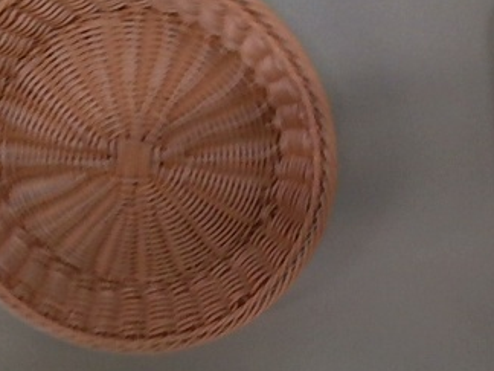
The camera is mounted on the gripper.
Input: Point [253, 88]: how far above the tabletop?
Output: about 16 mm
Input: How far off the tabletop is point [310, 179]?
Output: about 53 mm
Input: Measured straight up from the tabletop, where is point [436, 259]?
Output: about 0 mm
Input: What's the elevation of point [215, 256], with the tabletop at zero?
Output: about 18 mm
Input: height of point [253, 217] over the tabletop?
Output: about 17 mm
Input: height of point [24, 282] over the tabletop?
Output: about 41 mm
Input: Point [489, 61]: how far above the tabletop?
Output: about 0 mm
